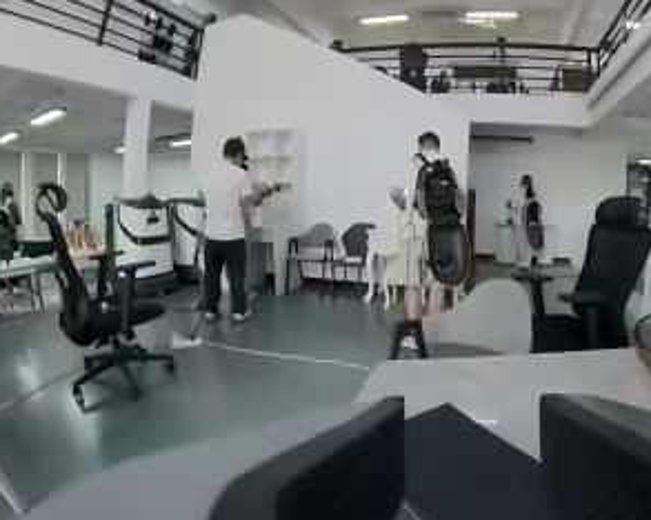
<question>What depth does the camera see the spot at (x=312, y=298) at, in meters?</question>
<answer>~3.860 m.</answer>
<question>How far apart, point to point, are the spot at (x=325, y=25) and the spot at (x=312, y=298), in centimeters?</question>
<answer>~725.7 cm.</answer>
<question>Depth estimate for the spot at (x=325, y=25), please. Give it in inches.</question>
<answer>~301.0 in.</answer>
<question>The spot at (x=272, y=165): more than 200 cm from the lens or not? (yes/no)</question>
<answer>Yes.</answer>
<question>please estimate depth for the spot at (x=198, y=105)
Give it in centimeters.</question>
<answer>~493.4 cm.</answer>
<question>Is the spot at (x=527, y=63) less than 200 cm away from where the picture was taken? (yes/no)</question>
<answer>No.</answer>
